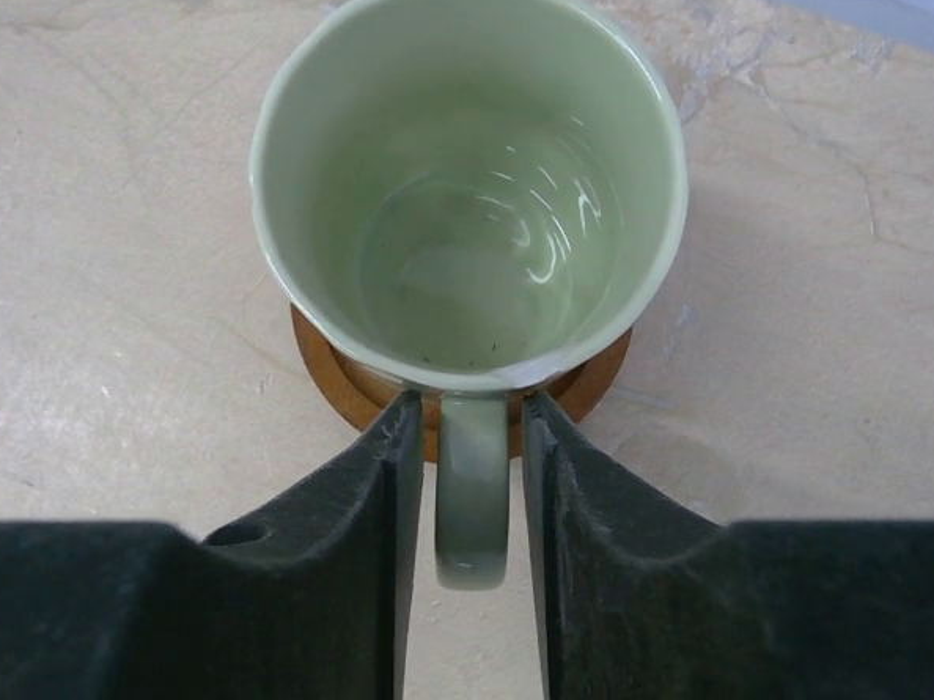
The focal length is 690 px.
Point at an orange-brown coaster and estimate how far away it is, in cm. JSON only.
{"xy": [357, 392], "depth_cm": 21.1}
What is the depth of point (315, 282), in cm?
14.5
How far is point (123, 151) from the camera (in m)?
0.230
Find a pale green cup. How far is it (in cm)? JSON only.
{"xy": [469, 176], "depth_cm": 19.0}
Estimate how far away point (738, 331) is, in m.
0.230
